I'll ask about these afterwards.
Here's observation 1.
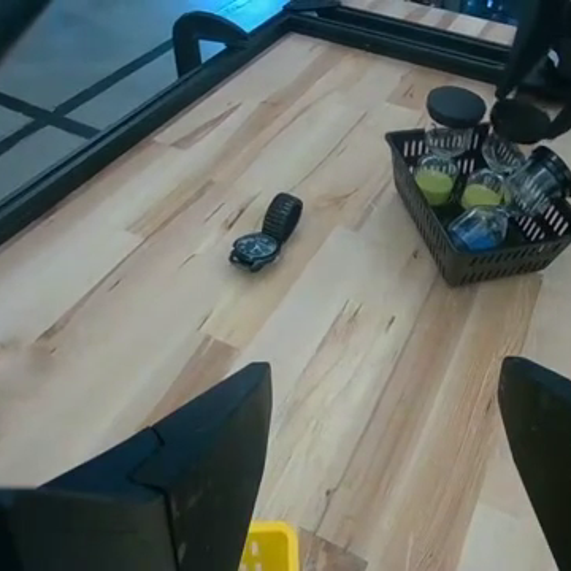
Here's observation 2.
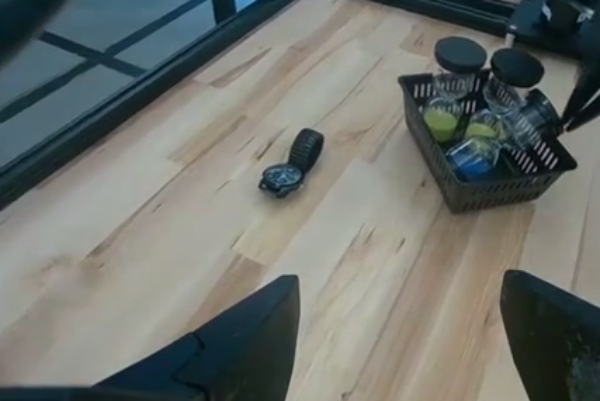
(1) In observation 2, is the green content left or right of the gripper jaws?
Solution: Right.
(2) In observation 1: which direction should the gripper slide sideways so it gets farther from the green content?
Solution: Left.
